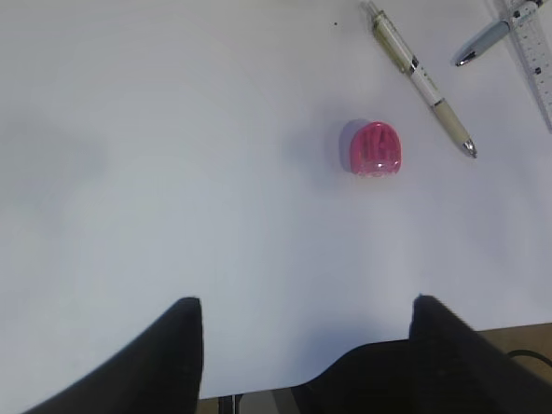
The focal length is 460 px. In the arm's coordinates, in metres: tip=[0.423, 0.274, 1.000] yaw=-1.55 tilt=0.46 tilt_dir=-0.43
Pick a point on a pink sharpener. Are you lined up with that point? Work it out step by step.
Pink sharpener: at (373, 148)
Where the gripper would land: (240, 262)
Gap right in the image ≈ 0.098 m
Gap up in the image ≈ 0.086 m
Image right, in the arm's axes = (cos(yaw), sin(yaw)) = (cos(-1.55), sin(-1.55)) = (0.021, -1.000)
Image up, in the arm's axes = (-sin(yaw), cos(yaw)) = (1.000, 0.021)
Move = gap right * image right + gap up * image up = 0.098 * (0.021, -1.000) + 0.086 * (1.000, 0.021) = (0.088, -0.096) m
New position = tip + move = (0.423, 0.274) + (0.088, -0.096) = (0.511, 0.178) m
Distance to move = sqrt(0.088^2 + (-0.096)^2) = 0.130 m
Lined up (within 0.02 m)? 0.130 >= 0.02, so no
